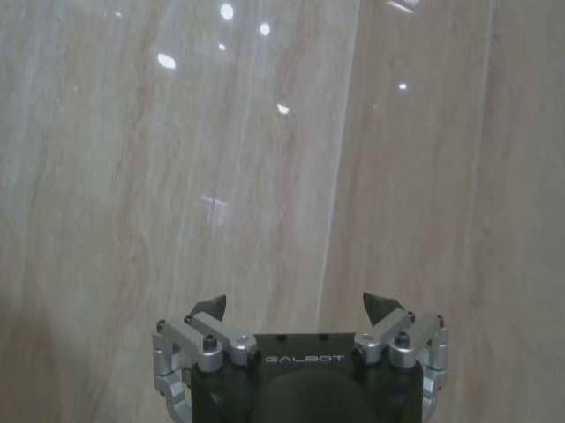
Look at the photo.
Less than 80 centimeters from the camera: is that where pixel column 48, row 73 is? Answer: yes
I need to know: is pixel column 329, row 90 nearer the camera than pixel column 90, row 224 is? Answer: no
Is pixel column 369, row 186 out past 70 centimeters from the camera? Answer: no
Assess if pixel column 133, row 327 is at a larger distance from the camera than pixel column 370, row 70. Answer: no
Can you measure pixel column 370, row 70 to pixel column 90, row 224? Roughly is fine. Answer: My estimate is 43 centimeters.
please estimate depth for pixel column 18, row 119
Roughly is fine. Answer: Depth: 34 centimeters.
